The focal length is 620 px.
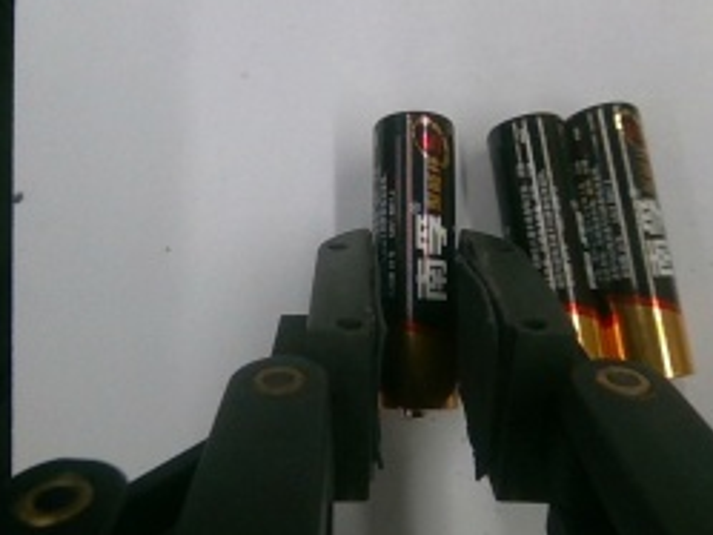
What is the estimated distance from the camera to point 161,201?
4.71 inches

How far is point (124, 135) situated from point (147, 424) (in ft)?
0.183

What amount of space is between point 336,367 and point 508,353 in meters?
0.021

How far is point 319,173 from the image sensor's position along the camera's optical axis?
0.396 ft

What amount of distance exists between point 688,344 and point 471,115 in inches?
2.28

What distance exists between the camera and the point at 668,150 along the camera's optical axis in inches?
4.80

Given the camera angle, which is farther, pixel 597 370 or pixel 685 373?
pixel 685 373

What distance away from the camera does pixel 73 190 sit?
120 mm

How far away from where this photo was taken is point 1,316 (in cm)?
18.0

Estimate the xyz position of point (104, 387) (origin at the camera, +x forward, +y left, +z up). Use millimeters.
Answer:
(113, 46, -22)

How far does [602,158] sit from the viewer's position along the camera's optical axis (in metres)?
0.108

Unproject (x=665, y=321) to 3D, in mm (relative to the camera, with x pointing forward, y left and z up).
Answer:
(103, -52, -9)

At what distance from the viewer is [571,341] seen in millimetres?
73

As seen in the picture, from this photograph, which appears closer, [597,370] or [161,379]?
[597,370]

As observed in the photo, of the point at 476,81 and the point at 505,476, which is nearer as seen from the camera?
the point at 505,476

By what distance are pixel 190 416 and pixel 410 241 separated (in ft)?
0.172

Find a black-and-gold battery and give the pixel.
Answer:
(416, 261)

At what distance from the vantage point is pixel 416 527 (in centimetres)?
10.9
